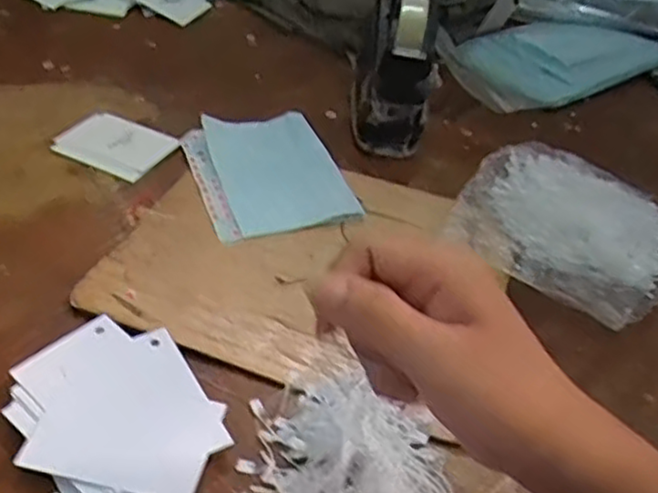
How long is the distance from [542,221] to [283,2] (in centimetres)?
46.9

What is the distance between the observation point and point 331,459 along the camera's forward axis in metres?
0.404

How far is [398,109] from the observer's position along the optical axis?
0.644 meters

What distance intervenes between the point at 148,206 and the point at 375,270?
345 mm

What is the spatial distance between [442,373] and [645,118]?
643 millimetres

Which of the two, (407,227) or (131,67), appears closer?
(407,227)

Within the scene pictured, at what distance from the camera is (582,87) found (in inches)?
31.67

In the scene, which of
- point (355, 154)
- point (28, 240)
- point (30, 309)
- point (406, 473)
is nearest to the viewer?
point (406, 473)

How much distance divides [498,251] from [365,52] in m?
0.334

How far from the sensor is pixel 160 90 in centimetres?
73.0

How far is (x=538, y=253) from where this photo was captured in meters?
0.544

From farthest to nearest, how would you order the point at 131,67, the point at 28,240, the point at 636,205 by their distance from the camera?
the point at 131,67, the point at 636,205, the point at 28,240

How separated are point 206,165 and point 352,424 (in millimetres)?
300

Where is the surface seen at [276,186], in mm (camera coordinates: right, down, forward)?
(-46, -52, 615)

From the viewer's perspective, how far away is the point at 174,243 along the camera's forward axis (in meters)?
0.545

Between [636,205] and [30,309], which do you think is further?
[636,205]

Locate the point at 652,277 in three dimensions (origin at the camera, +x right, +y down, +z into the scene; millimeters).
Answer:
(253, 24, 562)

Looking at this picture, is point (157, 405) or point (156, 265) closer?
point (157, 405)

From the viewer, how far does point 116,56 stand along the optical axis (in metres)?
0.767

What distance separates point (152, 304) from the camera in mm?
493

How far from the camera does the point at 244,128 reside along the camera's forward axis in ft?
2.188

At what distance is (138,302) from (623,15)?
0.778 metres

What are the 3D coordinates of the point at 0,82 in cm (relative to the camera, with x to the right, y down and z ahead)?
(-33.2, -16.6, 70.6)
